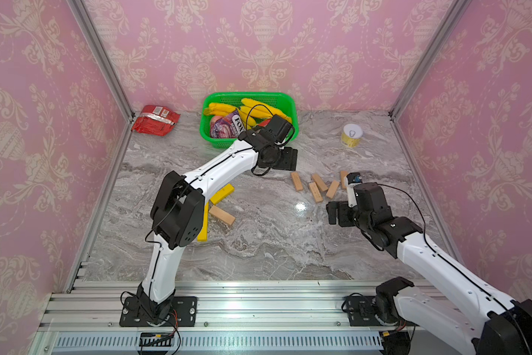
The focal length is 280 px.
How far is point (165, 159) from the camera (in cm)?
108.3
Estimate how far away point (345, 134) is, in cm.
109.0
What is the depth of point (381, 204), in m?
0.648
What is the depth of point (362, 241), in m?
0.880
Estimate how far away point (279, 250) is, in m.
0.860
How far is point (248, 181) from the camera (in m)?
1.017
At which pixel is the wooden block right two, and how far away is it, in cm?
(321, 184), 99.5 cm
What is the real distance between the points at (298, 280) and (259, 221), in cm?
20.9
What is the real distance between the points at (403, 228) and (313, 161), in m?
0.500
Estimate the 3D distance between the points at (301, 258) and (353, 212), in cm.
22.9
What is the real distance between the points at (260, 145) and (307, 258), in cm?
42.9
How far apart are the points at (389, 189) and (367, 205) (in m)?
0.398
